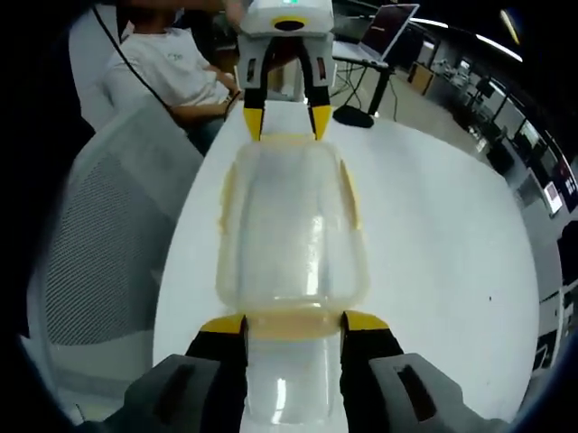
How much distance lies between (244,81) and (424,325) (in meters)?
0.381

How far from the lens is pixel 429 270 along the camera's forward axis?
0.236m

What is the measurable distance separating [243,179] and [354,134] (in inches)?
11.29

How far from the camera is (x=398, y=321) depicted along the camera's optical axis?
0.655 feet

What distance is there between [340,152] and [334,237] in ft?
0.685

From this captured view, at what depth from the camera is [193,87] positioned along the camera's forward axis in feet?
1.642

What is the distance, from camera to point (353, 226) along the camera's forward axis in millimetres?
212

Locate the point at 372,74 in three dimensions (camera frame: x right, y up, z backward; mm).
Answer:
(1599, 2931, -2675)

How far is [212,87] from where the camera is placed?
21.50 inches

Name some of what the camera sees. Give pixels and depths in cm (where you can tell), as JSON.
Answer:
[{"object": "white shirt", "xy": [163, 68]}, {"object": "black stand", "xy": [357, 113], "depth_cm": 38.1}]

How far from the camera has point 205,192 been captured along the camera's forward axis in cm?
27.4

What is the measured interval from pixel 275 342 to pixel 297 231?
0.129 m

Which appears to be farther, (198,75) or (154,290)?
(198,75)

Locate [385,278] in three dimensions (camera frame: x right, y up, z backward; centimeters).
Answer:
(12.6, -7.5, -22.8)

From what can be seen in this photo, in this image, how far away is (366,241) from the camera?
0.253 metres

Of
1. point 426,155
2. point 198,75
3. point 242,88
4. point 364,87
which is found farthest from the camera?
point 364,87

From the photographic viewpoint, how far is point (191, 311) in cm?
19.1

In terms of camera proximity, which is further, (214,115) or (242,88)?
(214,115)
